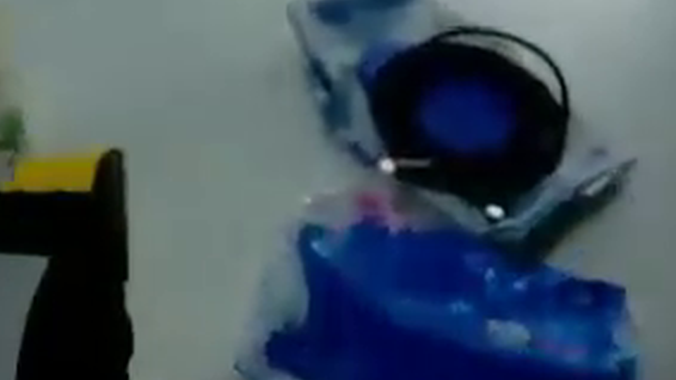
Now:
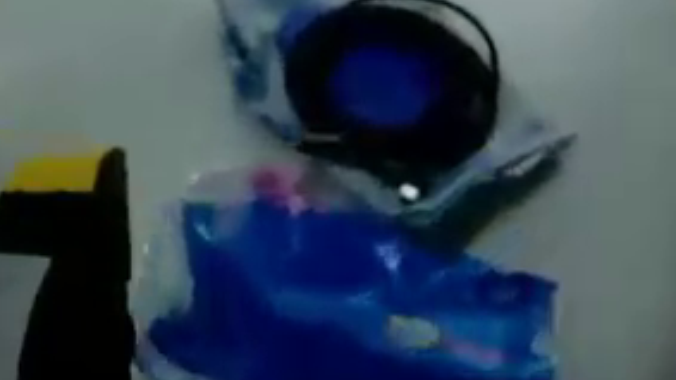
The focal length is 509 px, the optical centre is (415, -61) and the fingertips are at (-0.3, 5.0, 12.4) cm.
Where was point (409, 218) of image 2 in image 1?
[498, 234]
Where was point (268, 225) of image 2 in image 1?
[374, 243]
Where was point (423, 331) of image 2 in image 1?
[516, 332]
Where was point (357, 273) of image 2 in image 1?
[455, 284]
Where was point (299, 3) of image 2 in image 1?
[377, 39]
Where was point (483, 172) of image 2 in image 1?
[560, 193]
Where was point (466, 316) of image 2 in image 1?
[552, 319]
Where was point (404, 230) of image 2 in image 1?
[493, 245]
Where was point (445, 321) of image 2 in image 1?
[534, 324]
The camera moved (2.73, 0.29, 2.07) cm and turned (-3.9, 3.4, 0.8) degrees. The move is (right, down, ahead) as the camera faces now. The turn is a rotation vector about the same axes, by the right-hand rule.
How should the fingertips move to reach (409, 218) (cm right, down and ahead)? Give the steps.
Match in image 1: (498, 234)
Lens distortion: too large to triangulate
Estimated depth ≈ 17.4 cm
Right of the camera ≈ -0.2 cm
Down from the camera ≈ 10.7 cm
From the fingertips = (right, down, depth) − fingertips = (-0.2, 10.7, 17.4) − (-0.3, 5.0, 12.4) = (0.1, 5.7, 5.0) cm
Is that point where the fingertips would close? no
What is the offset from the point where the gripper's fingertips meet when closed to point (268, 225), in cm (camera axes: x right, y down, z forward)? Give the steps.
Match in image 1: (374, 243)
Lens distortion: too large to triangulate
Estimated depth ≈ 15.9 cm
Right of the camera ≈ -5.4 cm
Down from the camera ≈ 10.4 cm
From the fingertips = (right, down, depth) − fingertips = (-5.4, 10.4, 15.9) − (-0.3, 5.0, 12.4) = (-5.1, 5.4, 3.5) cm
Is that point where the fingertips would close? no
